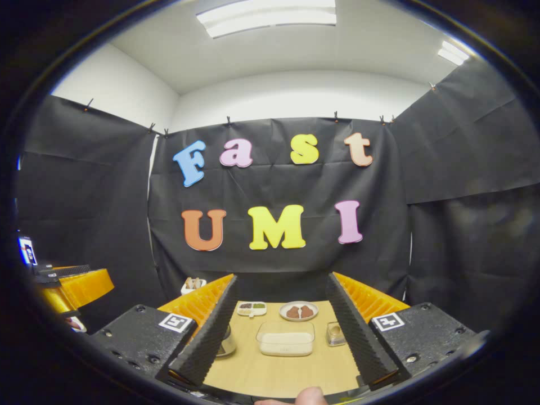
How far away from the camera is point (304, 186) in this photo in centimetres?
116.5

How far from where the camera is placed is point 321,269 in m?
1.029

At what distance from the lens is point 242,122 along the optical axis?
4.103 feet

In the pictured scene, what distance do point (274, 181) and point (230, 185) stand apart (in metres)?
0.298

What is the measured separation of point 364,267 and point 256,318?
0.763 meters

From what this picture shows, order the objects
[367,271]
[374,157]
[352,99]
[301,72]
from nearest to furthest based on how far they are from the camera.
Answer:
[367,271] < [374,157] < [352,99] < [301,72]

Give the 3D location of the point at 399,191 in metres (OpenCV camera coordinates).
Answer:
(0.929, -0.096, 1.041)

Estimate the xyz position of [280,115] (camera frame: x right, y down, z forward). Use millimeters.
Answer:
(78, -794, 1285)

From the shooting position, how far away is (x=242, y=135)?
48.69 inches

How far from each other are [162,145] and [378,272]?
6.220ft

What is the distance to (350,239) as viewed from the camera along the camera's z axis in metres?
1.044

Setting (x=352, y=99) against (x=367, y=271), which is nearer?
(x=367, y=271)

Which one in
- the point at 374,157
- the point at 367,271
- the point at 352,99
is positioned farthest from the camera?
the point at 352,99

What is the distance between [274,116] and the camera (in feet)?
4.224

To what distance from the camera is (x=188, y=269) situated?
3.514ft

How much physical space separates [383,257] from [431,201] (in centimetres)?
53.1

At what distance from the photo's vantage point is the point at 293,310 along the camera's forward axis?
779mm

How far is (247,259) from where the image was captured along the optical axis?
109.3cm

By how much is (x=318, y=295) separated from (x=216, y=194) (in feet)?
3.358

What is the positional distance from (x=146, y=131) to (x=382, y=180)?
1.839 m

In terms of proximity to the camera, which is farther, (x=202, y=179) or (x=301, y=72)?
(x=301, y=72)

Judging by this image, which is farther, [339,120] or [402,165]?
[339,120]

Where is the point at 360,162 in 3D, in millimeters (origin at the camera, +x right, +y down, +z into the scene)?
(650, -329, 1145)
